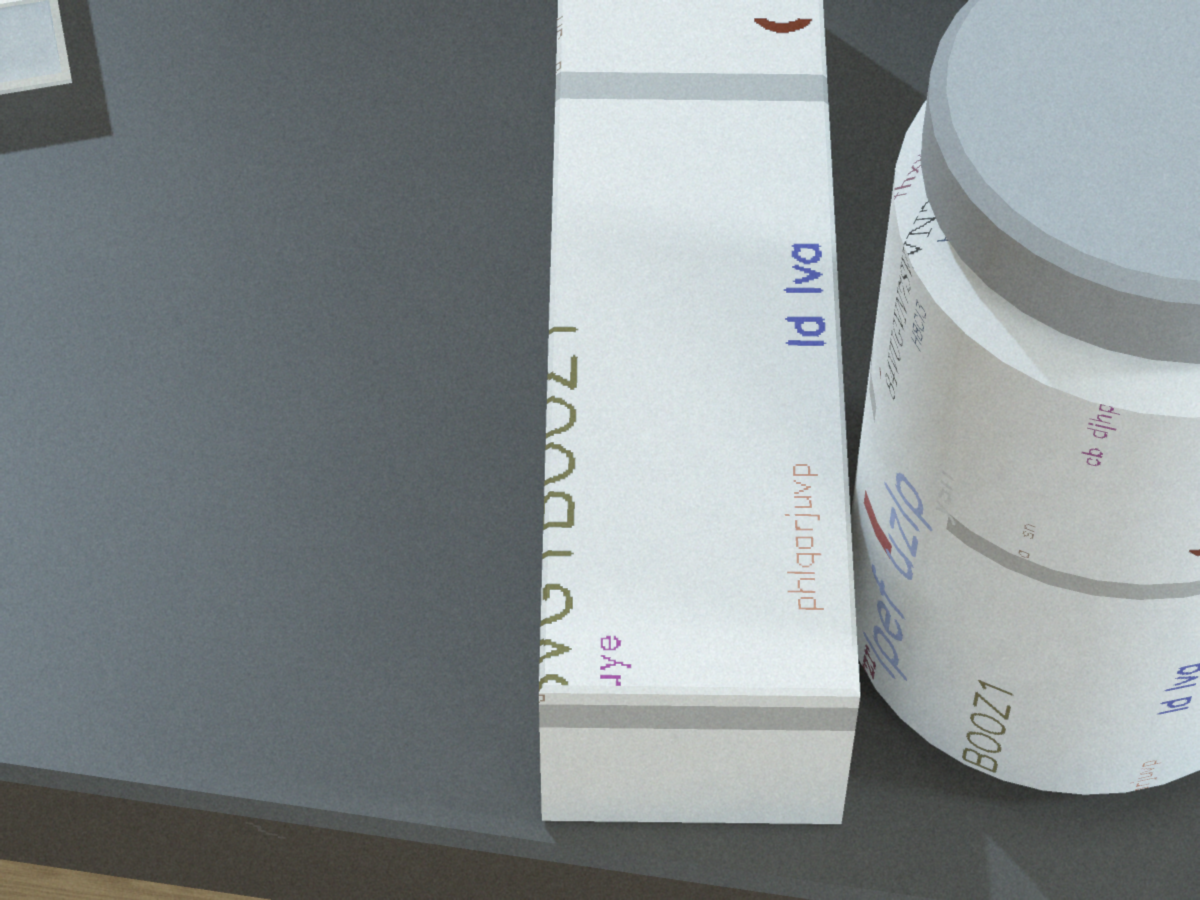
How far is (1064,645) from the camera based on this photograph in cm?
38.8

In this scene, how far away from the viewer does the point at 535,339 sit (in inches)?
18.82

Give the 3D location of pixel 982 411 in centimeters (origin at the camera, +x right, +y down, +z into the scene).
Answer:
(4.9, -0.5, 36.0)

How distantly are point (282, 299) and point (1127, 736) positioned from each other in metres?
0.167

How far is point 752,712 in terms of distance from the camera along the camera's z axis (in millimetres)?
396

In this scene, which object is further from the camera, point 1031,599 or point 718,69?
point 718,69

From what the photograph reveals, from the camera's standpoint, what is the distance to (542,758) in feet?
1.333

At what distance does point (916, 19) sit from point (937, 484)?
17.0cm

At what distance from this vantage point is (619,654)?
0.395 meters

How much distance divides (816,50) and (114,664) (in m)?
0.153

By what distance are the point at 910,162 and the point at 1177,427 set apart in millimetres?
51

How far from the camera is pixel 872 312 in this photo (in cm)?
48.2

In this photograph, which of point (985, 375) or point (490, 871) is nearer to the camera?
point (985, 375)

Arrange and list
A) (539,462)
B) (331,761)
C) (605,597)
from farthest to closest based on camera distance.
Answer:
(539,462)
(331,761)
(605,597)

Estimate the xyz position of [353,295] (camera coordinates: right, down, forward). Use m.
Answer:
(-0.043, -0.027, 0.484)

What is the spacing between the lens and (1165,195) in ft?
1.115

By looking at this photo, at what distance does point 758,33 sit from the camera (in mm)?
470
